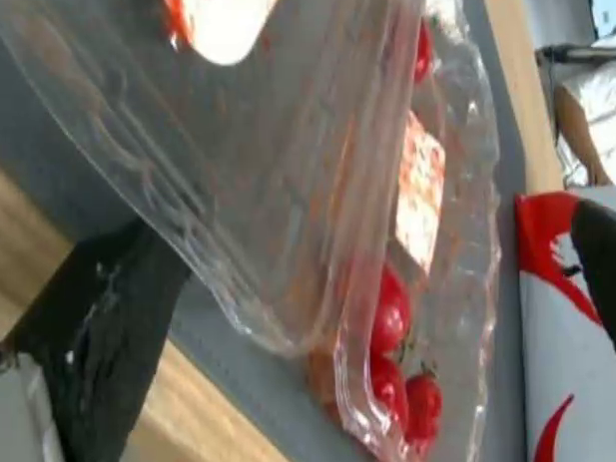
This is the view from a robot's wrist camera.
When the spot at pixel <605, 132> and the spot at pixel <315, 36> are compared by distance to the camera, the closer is the spot at pixel <315, 36>.
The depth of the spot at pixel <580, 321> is 36.6 cm.
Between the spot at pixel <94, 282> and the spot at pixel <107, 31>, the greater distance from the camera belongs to the spot at pixel <107, 31>.
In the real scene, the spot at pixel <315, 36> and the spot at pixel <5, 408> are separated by 13.7 cm, point to point.
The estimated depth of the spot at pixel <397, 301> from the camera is 15.2 cm.
